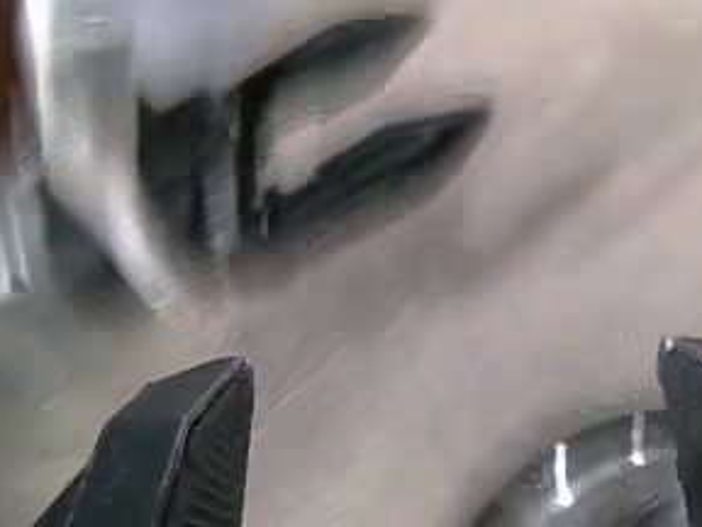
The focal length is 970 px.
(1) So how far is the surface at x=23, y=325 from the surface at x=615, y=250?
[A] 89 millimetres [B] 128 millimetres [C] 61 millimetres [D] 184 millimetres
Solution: D
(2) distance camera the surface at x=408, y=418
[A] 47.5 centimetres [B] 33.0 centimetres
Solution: B
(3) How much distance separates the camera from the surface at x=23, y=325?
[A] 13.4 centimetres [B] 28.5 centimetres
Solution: B
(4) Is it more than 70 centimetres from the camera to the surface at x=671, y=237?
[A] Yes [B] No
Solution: B
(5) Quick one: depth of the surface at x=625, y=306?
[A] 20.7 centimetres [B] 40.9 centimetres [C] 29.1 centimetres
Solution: C
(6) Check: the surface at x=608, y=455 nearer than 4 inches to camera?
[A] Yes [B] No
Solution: B
